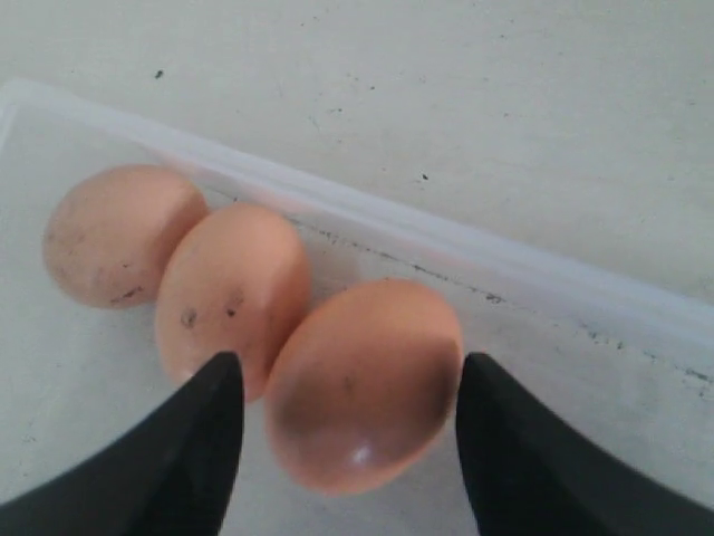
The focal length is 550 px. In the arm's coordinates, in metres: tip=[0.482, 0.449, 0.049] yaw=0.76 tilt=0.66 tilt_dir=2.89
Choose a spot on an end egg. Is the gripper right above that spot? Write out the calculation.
End egg: at (363, 385)
Spot straight below the gripper: (352, 391)
Offset right in the picture ≈ 0.005 m
Offset up in the picture ≈ 0.001 m
Picture right, in the arm's axes = (cos(yaw), sin(yaw)) = (cos(0.76), sin(0.76)) = (0.725, 0.689)
Picture up, in the arm's axes = (-sin(yaw), cos(yaw)) = (-0.689, 0.725)
Move = offset right × picture right + offset up × picture up = 0.005 × (0.725, 0.689) + 0.001 × (-0.689, 0.725) = (0.003, 0.004) m
Goal = tip + move = (0.482, 0.449) + (0.003, 0.004) = (0.485, 0.453) m
Length of the move = √(0.003² + 0.004²) = 0.005 m
Lined up (within 0.02 m)? 0.005 < 0.02, so yes
